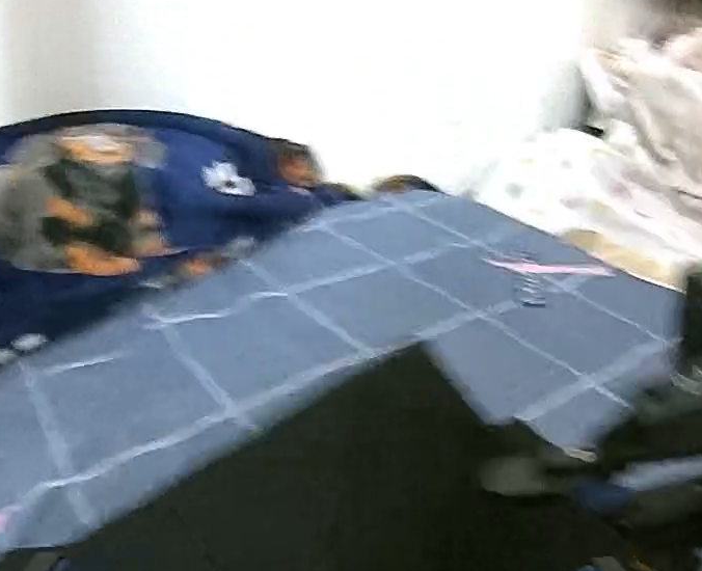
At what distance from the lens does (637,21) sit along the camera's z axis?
1.28 m

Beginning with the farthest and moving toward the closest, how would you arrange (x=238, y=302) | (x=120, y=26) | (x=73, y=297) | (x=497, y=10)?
(x=497, y=10)
(x=120, y=26)
(x=238, y=302)
(x=73, y=297)

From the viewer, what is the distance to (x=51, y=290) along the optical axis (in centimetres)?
49.6

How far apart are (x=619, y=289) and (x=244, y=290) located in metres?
0.39

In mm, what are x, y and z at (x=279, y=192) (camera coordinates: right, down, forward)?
(-81, -109, 734)

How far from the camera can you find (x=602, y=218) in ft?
3.17

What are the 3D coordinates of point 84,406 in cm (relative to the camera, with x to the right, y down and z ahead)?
(-19.4, 8.4, 43.2)

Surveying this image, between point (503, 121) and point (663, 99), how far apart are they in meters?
0.31

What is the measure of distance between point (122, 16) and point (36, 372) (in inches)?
16.12

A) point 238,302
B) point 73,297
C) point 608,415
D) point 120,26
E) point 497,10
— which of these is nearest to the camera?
point 608,415

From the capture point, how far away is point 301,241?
0.71 m

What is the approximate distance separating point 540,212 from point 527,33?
33.9 cm

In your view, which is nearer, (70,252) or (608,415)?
(608,415)

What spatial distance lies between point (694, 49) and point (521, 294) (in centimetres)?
81.6

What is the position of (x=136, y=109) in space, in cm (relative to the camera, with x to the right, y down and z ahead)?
(-23.1, -19.9, 65.7)

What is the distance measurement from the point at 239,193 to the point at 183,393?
26.8 cm

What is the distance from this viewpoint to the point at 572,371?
0.50 m

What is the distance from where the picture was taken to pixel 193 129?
27.36 inches

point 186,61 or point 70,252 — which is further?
point 186,61

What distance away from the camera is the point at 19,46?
1.888ft

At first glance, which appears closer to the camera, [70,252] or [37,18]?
[70,252]

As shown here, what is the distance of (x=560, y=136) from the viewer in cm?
108.7

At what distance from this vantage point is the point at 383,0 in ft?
2.79
